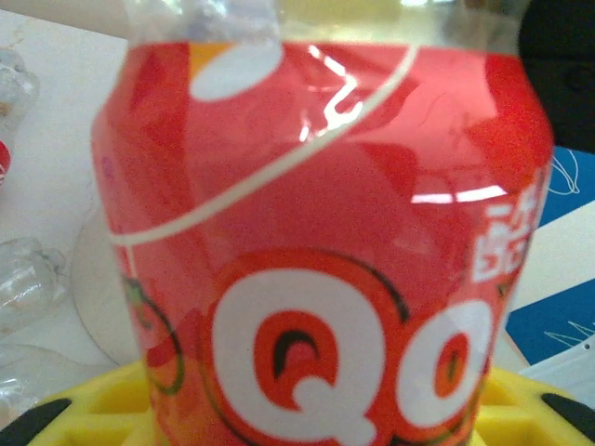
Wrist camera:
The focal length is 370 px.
In the actual world, the spot at pixel (x=550, y=363) is how far from the spot at pixel (x=565, y=76)?
Straight line: 0.384 meters.
How much distance separates the camera from the spot at pixel (x=88, y=172)?
Its depth is about 0.402 meters.
Is the separation between the spot at pixel (x=19, y=30) and the camera under 0.2 meters?
no
Give me the range from the camera to the spot at pixel (x=38, y=390).
Approximately 0.265 meters.
I need to know which of the spot at pixel (x=565, y=76) and the spot at pixel (x=16, y=182) is farther from the camera.
I think the spot at pixel (x=16, y=182).
What distance separates the spot at pixel (x=88, y=233) from the camera?
The depth is 0.363 meters.
